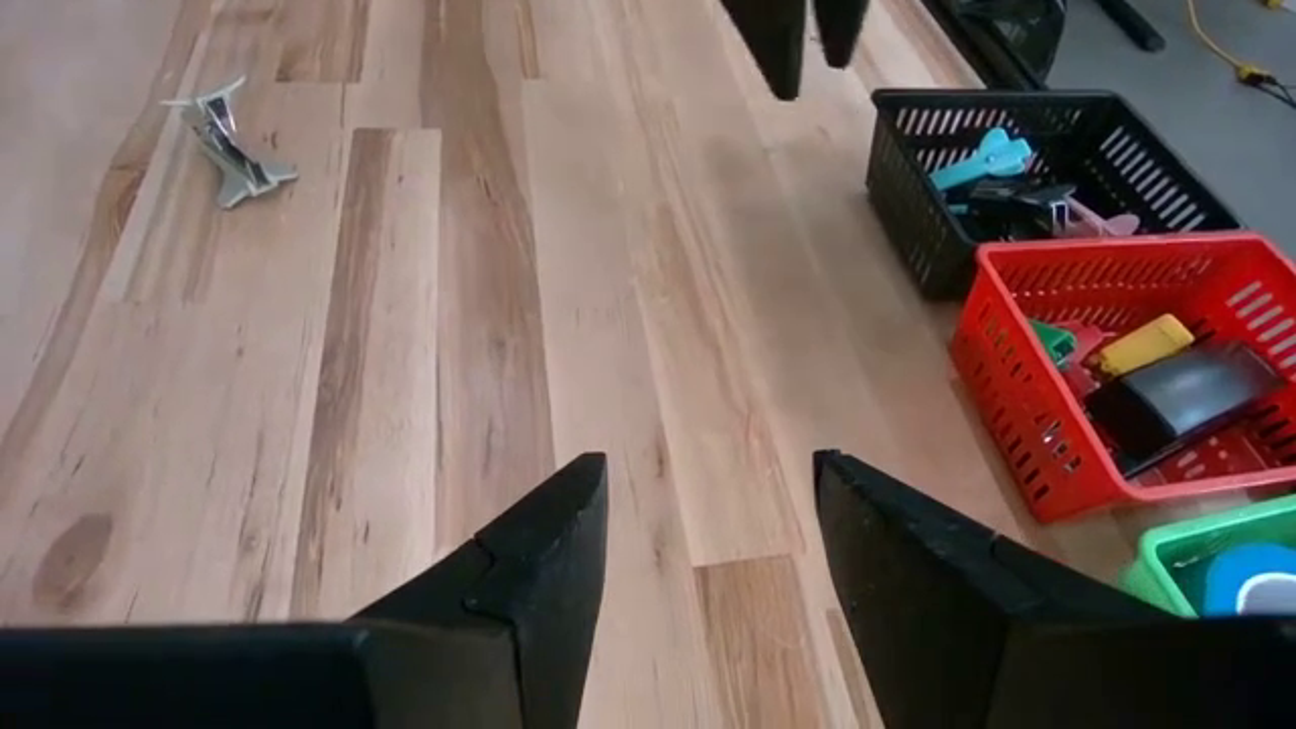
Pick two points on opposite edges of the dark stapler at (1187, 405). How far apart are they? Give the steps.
Real size ~ 3.0 cm
Opposite edges: (1159, 359), (1203, 431)
Size in pixels = sqrt((1203 - 1159)**2 + (431 - 359)**2) = 84 px
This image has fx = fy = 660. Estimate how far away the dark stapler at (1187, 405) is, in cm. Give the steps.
Distance from the camera = focal length * real size / size in pixels = 660 * 3.0 / 84 = 23.6 cm
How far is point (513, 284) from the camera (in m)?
0.296
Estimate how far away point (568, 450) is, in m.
0.253
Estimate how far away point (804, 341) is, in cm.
30.0
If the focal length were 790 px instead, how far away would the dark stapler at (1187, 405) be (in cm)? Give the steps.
Distance from the camera = focal length * real size / size in pixels = 790 * 3.0 / 84 = 28.2 cm
